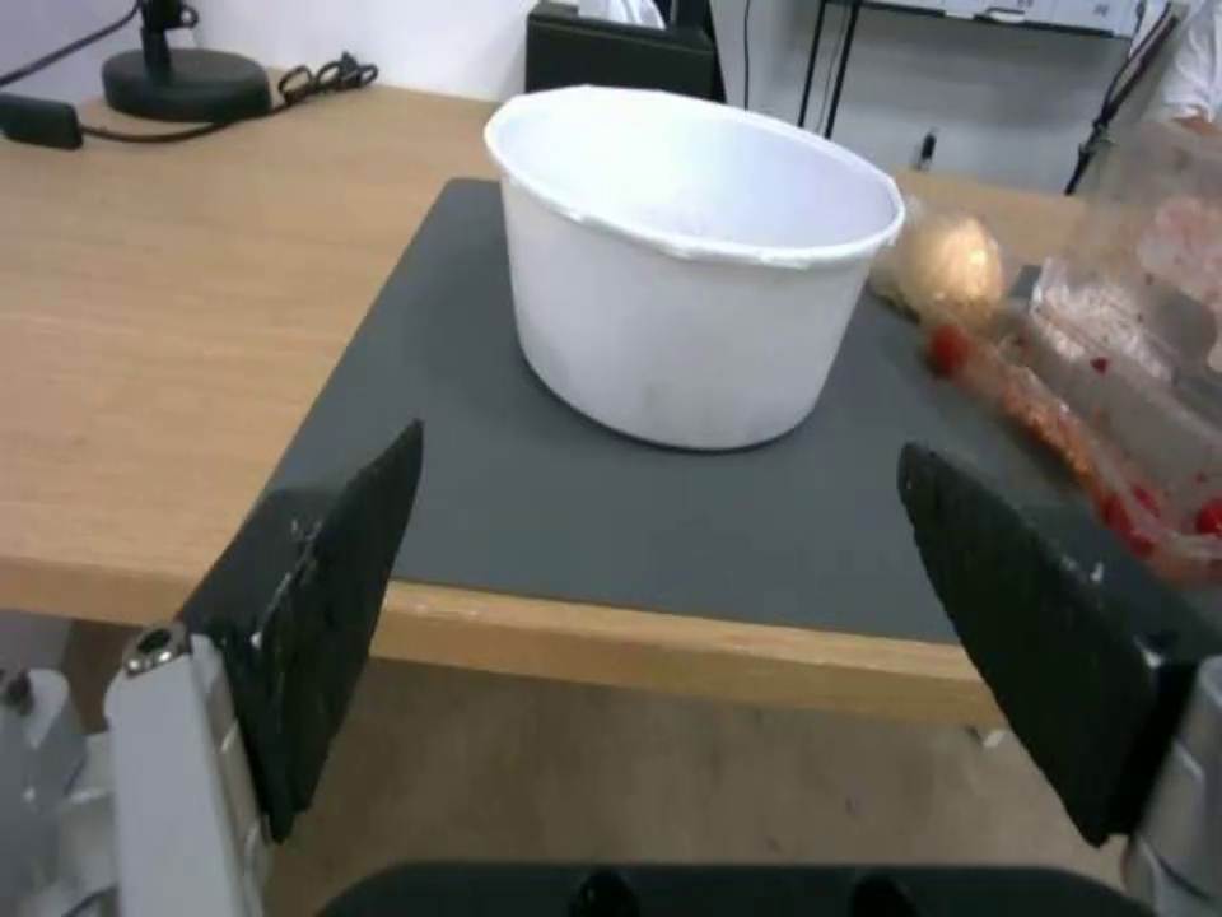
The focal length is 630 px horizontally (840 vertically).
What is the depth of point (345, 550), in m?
0.093
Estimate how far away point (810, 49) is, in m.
2.769
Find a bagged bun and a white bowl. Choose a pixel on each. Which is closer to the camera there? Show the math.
Bagged bun: at (948, 263), depth ≈ 44.7 cm
White bowl: at (693, 256), depth ≈ 26.2 cm
Comparison: 26.2 < 44.7
Closer: white bowl
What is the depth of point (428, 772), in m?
1.044
